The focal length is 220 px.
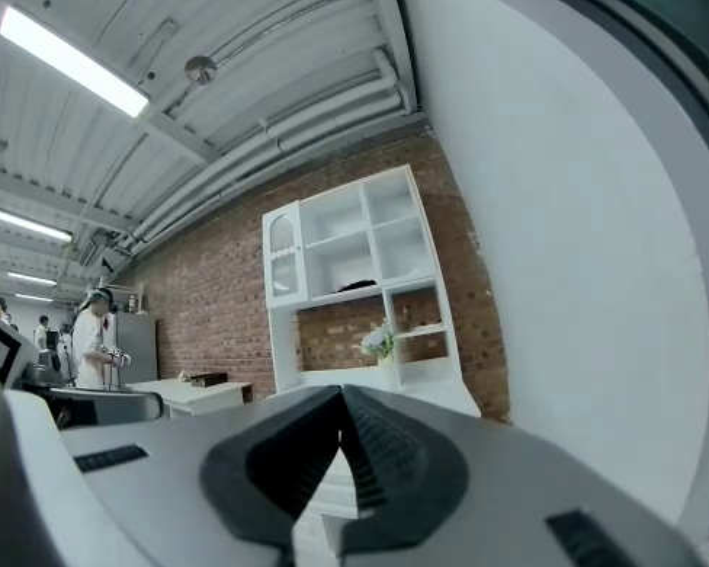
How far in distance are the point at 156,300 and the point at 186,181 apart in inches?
61.87

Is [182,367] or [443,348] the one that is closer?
[443,348]

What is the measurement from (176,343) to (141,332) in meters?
0.523

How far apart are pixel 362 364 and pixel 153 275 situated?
3.044 meters

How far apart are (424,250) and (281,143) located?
4.405 ft

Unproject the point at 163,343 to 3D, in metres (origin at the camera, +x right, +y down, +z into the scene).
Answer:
(-2.262, 0.742, 2.045)

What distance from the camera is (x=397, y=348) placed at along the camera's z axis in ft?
3.531

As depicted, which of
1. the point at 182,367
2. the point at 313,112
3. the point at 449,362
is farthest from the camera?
the point at 182,367

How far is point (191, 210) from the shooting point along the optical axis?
1935 millimetres

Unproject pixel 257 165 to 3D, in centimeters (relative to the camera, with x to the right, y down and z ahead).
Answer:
(-79.9, -99.3, 159.5)

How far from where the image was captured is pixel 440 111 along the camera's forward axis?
1114mm

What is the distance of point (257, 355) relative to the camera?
1.587 meters

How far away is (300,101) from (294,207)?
1046mm

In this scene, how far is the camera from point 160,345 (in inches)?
81.33

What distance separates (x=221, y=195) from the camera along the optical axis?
1.836 metres

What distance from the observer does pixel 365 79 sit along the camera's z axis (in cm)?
135.8

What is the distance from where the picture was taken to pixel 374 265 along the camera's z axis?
111.1 centimetres

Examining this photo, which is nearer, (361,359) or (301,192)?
(361,359)

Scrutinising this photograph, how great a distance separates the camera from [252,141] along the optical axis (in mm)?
1373

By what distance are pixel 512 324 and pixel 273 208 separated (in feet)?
6.191

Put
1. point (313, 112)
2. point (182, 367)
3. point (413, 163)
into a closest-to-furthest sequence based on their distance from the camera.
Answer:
point (313, 112)
point (413, 163)
point (182, 367)

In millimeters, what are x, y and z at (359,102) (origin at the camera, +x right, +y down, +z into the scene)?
(54, -1293, 1303)

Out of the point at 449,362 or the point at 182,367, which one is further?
the point at 182,367
